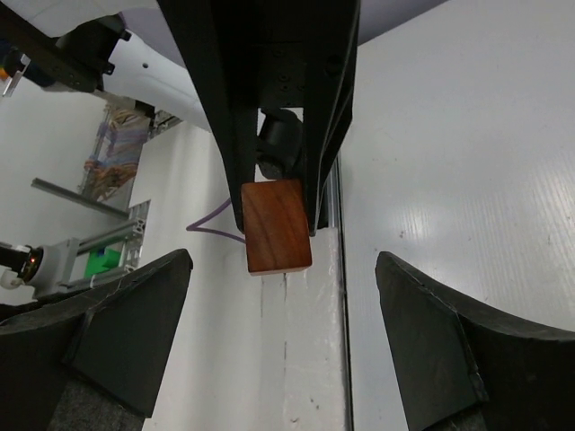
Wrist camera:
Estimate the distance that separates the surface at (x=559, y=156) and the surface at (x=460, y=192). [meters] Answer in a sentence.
The surface at (x=559, y=156) and the surface at (x=460, y=192) sit about 0.110 m from each other.
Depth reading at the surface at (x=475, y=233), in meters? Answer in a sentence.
The estimated depth of the surface at (x=475, y=233) from the camera is 0.418 m.
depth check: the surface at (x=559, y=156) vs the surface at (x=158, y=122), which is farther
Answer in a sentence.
Of the surface at (x=559, y=156) and the surface at (x=158, y=122), the camera is farther from the surface at (x=158, y=122).
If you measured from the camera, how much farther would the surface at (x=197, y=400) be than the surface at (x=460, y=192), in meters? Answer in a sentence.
The extra depth of the surface at (x=197, y=400) over the surface at (x=460, y=192) is 0.122 m.
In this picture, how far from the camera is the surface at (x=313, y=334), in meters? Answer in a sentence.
The z-distance from the camera to the surface at (x=313, y=334) is 0.486 m.
